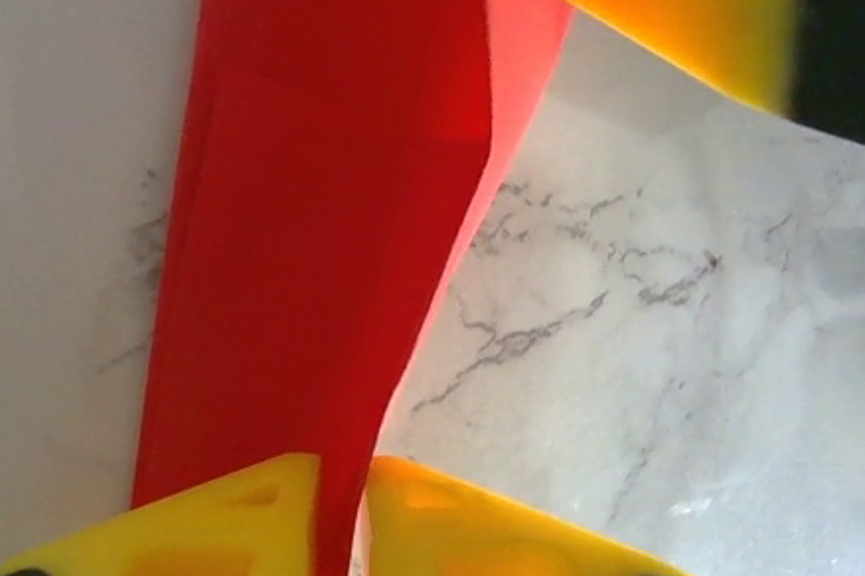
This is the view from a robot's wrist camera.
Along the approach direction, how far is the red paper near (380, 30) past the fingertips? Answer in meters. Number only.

0.030

